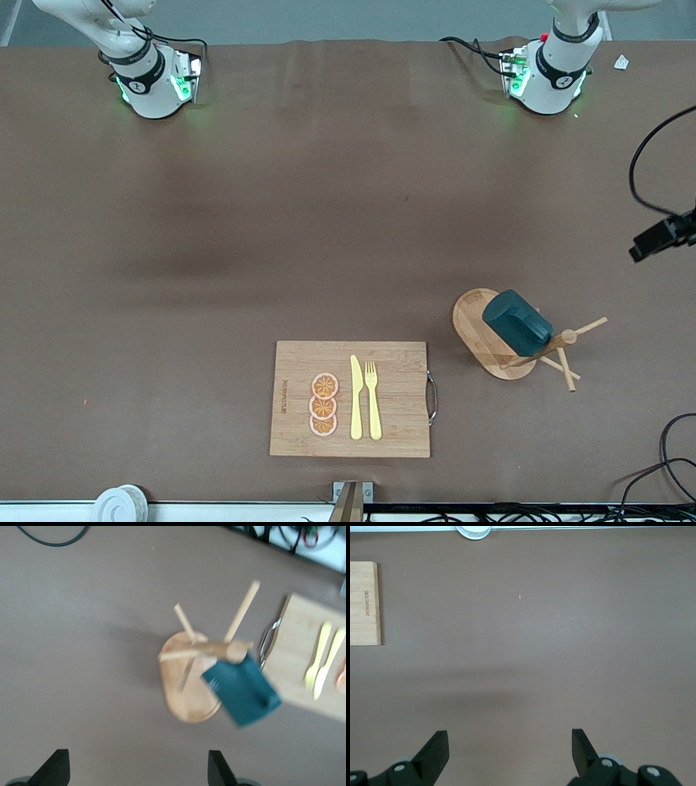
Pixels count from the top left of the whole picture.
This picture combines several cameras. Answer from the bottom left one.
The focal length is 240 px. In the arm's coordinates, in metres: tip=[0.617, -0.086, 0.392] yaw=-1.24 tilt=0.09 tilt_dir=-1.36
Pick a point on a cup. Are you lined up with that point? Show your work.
Cup: pixel (241, 689)
Where the gripper would land: (134, 684)
Error right in the image ~ 0.143 m
Error up in the image ~ 0.024 m, after correcting for the viewing angle (in raw pixels, the point is below the landing spot)
Image right, in the arm's axes = (cos(yaw), sin(yaw)) = (cos(-1.24), sin(-1.24)) = (0.325, -0.946)
Image up, in the arm's axes = (-sin(yaw), cos(yaw)) = (0.946, 0.325)
Move = error right * image right + error up * image up = 0.143 * (0.325, -0.946) + 0.024 * (0.946, 0.325) = (0.069, -0.127) m
Target = tip + move = (0.617, -0.086) + (0.069, -0.127) = (0.686, -0.213) m
Length of the move = sqrt(0.069**2 + (-0.127)**2) = 0.145 m
Lined up (within 0.02 m)? 0.145 >= 0.02, so no
